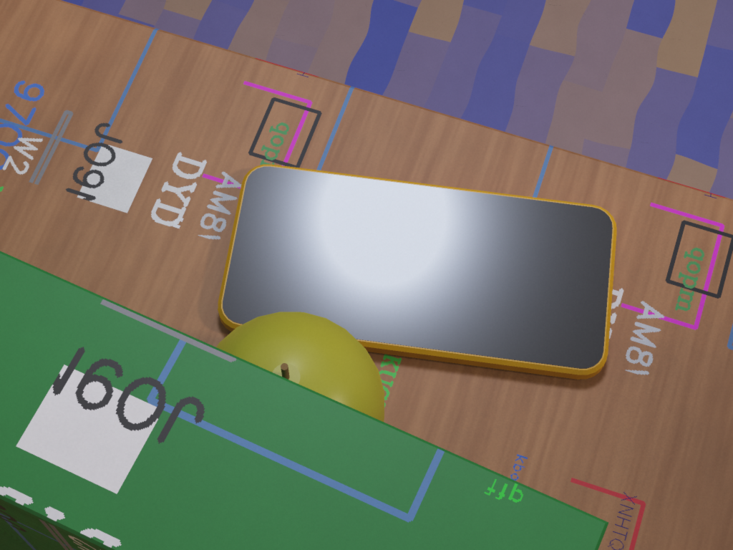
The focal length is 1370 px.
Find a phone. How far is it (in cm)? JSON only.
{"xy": [426, 268], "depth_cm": 54.2}
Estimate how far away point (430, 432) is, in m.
0.52
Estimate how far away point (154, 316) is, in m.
0.54
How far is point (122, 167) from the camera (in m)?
0.57
